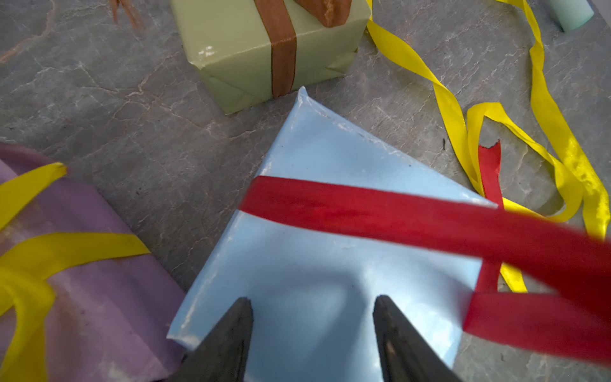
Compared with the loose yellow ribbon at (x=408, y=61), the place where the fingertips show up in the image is lower.
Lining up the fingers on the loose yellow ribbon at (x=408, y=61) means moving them 10.1 centimetres to the right and 9.7 centimetres up.
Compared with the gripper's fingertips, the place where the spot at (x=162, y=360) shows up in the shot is lower.
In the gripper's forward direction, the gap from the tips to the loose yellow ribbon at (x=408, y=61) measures 18.4 centimetres.
